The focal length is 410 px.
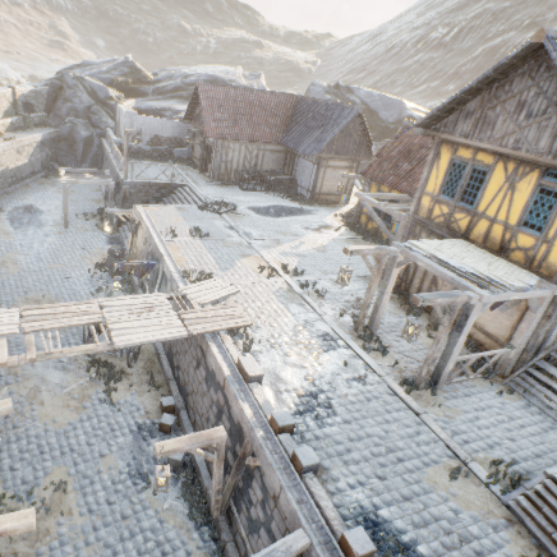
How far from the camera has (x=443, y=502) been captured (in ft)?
28.1

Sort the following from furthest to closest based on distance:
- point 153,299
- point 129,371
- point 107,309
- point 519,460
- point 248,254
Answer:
point 248,254, point 129,371, point 153,299, point 107,309, point 519,460

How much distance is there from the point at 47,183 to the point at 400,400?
31796 mm

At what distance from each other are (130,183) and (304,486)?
21.5 m

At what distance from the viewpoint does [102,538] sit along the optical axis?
366 inches

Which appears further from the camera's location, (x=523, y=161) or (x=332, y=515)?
(x=523, y=161)

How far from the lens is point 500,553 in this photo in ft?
25.8

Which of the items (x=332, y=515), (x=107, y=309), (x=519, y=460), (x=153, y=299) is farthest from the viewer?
(x=153, y=299)

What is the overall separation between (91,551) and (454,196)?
48.5 feet

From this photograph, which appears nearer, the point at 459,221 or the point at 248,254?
the point at 459,221

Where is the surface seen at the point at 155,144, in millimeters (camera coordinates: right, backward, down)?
(-9736, -30817, -10420)

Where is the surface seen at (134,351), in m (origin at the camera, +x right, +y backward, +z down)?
(-5.31, -14.41, 2.68)

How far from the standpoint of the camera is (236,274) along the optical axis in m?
15.8

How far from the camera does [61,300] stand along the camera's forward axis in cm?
1735

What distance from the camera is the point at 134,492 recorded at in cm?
1048

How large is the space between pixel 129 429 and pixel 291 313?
635 centimetres

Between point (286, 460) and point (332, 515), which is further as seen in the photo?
point (286, 460)

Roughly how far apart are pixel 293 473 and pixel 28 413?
8757 mm

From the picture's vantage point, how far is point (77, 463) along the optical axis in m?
10.8

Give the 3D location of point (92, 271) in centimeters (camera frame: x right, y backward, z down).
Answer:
(-974, -2020, -37)

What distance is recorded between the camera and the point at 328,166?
26346 millimetres

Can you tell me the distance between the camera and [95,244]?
75.5ft

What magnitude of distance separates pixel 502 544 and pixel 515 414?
433cm
